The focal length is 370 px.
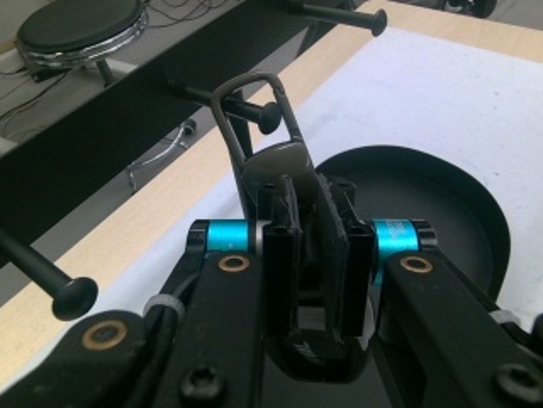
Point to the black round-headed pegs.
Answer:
(250, 109)

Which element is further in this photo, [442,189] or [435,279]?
[442,189]

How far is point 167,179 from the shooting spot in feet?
1.20

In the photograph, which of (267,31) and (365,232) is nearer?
(365,232)

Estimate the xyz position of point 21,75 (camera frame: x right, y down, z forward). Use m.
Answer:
(-1.212, -0.621, 1.751)

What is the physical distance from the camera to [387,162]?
312 mm

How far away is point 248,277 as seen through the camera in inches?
2.76

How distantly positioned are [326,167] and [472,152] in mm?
158

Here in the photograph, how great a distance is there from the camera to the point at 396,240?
8.5 centimetres

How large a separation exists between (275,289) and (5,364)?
0.865ft

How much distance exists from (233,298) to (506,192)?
1.076 feet

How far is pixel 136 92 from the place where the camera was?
10.7cm

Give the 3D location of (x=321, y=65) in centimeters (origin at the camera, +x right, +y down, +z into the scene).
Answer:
(6.5, -17.9, 47.5)

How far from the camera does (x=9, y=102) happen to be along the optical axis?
5.267ft

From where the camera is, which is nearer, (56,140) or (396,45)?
(56,140)

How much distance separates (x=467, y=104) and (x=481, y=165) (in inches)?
3.84

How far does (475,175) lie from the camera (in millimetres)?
331

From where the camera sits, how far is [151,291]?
276 millimetres
